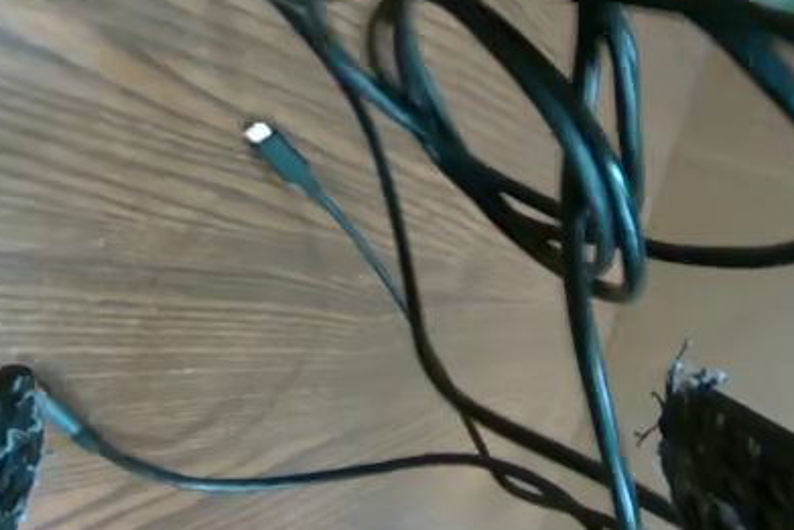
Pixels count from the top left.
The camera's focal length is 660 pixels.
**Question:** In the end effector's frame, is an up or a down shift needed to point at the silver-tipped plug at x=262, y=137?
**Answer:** down

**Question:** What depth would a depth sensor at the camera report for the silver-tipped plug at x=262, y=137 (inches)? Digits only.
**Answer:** 10.6

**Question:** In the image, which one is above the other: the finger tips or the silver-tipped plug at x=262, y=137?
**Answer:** the silver-tipped plug at x=262, y=137

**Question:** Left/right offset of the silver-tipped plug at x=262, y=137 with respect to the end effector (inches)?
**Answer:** left 1.6

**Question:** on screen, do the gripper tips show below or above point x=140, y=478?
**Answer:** above

